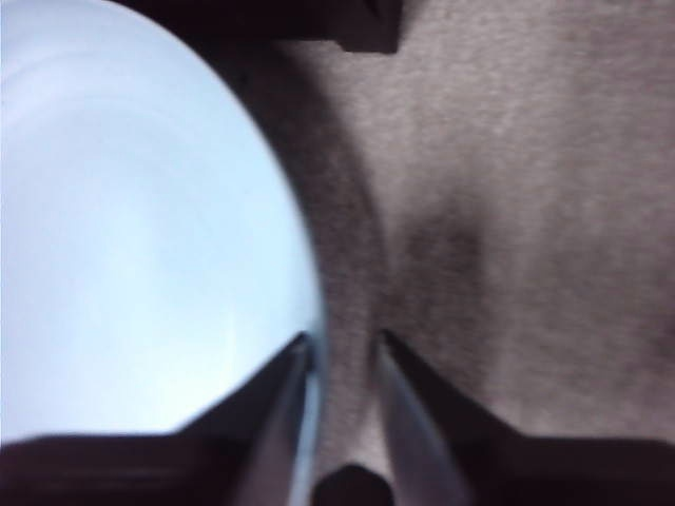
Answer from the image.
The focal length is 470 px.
The distance from the camera to the point at column 592, row 124 is 0.115 m.
In camera coordinates, the point at column 127, row 148 has a depth of 0.159 m.
The distance of the point at column 66, row 25 from the point at column 592, row 124 is about 0.160 m.
distance from the point at column 649, row 458 to the point at column 127, row 148 is roughly 0.161 m
The range from the camera to the point at column 513, row 419 is 0.124 m.
The distance between the camera and the point at column 649, row 458 comes out to 0.056 m.
